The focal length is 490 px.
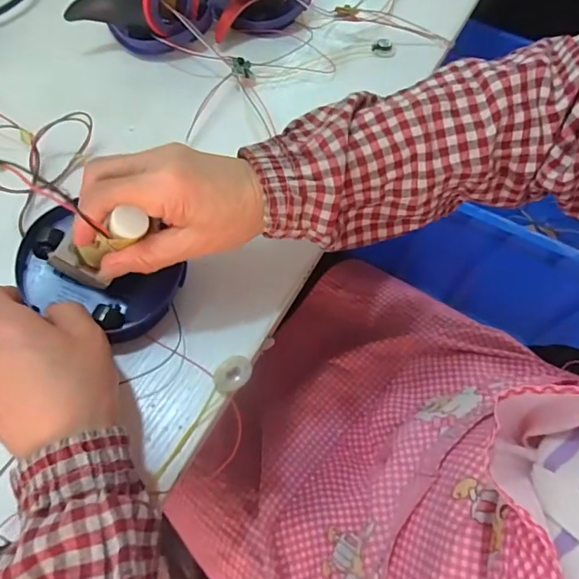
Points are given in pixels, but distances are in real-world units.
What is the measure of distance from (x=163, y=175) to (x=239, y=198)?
0.04 metres

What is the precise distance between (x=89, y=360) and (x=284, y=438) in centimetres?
27.9

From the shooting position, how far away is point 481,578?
1.076ft

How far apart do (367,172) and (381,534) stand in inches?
11.02

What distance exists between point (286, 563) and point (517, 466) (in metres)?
0.22

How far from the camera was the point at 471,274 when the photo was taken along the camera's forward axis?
70.9cm

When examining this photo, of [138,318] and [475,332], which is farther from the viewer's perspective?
[475,332]

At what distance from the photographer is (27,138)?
38.0 cm

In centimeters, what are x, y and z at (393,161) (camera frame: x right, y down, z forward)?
(6.3, -7.9, 29.9)

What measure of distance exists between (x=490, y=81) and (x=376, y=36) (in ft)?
0.89

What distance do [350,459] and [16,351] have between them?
1.145 ft

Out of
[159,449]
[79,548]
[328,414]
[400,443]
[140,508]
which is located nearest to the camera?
[79,548]

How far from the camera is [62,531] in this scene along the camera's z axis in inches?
8.23

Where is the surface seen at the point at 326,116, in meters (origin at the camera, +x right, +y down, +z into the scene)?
(0.024, -0.115, 0.315)

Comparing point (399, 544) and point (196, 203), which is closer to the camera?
point (196, 203)

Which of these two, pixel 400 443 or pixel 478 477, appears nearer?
pixel 478 477

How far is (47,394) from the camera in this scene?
0.24 m

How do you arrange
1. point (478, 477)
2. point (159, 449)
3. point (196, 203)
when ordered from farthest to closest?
point (478, 477), point (159, 449), point (196, 203)

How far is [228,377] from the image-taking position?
1.055 ft

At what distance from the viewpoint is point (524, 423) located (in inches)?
12.37

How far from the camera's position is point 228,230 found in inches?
11.08

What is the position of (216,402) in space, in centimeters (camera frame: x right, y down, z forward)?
(-4.8, 7.2, 32.3)

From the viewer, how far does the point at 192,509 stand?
1.578 feet
